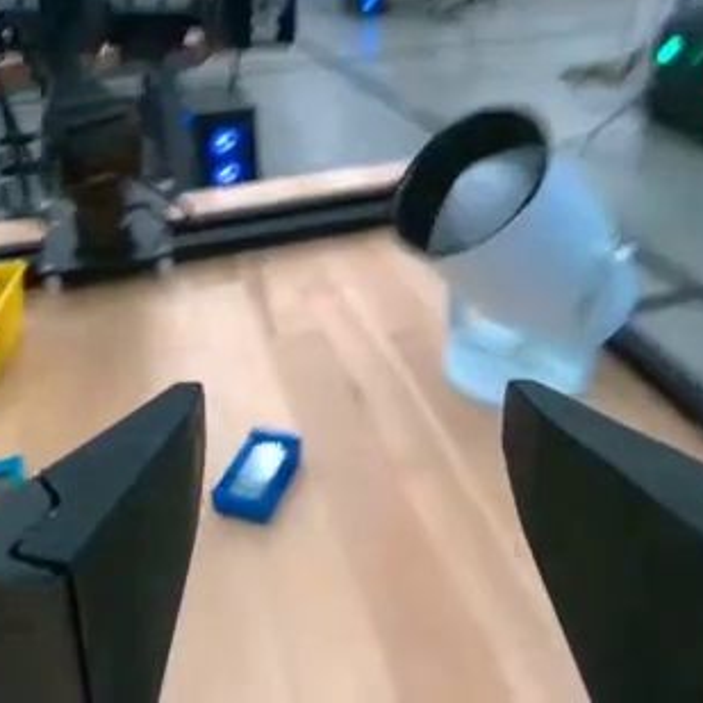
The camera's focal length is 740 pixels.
To fit around the blue charger at (x=253, y=485), the fingers should spread 1.4 inches.
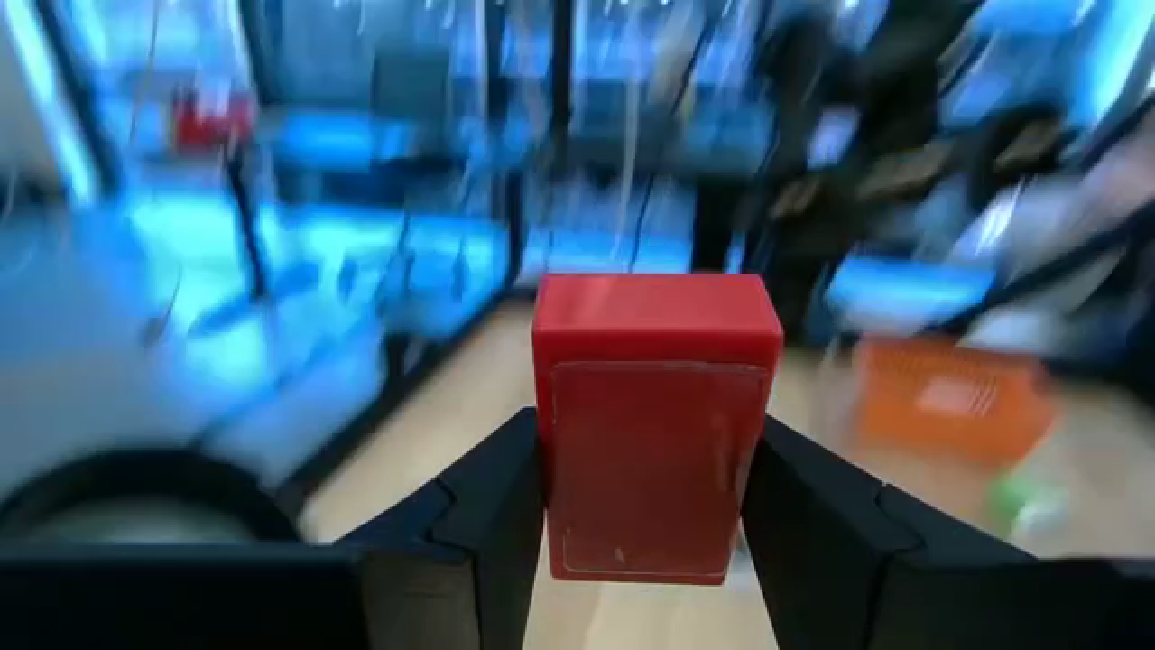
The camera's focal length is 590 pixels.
To fit around the red block, the fingers should spread 1.3 inches.
